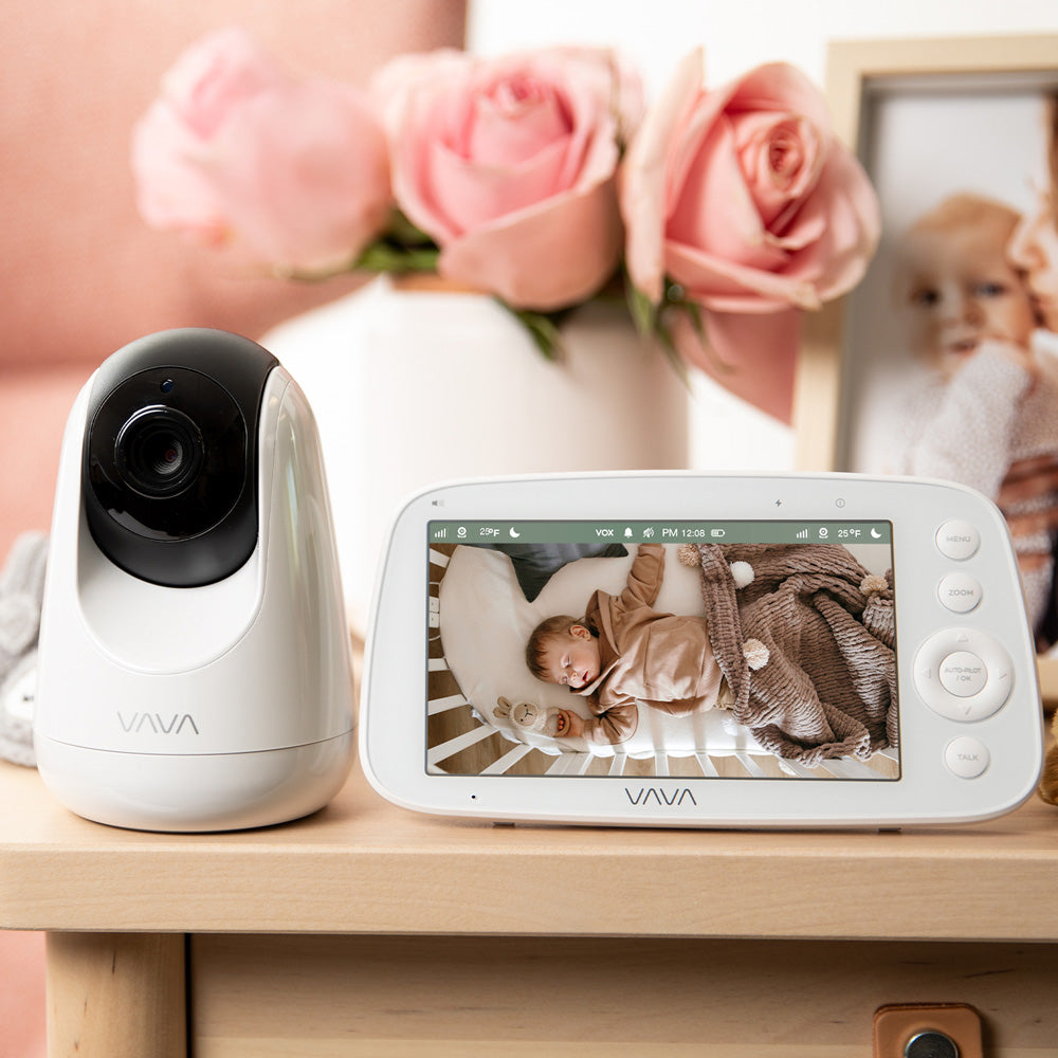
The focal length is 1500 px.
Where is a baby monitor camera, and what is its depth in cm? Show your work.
Pixel: (195, 596)
Edge pixels: (190, 329), (195, 828)
Size in the image = √((195 − 190)² + (828 − 329)²) = 499 px
Actual size ≈ 11.5 cm
Distance from the camera = focal length × actual size / size in the image = 1500 × 11.5 / 499 = 34.6 cm
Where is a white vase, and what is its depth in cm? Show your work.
Pixel: (468, 403)
Edge pixels: (315, 413), (687, 390)
Size in the image = √((687 − 315)² + (413 − 390)²) = 373 px
Actual size ≈ 11.9 cm
Distance from the camera = focal length × actual size / size in the image = 1500 × 11.9 / 373 = 47.9 cm
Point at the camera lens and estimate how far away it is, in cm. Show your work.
Pixel: (159, 451)
Edge pixels: (157, 495), (161, 405)
Size in the image = √((161 − 157)² + (495 − 405)²) = 90 px
Actual size ≈ 2.1 cm
Distance from the camera = focal length × actual size / size in the image = 1500 × 2.1 / 90 = 35.0 cm
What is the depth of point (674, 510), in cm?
36.0
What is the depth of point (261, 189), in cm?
45.6
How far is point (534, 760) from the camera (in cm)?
35.5
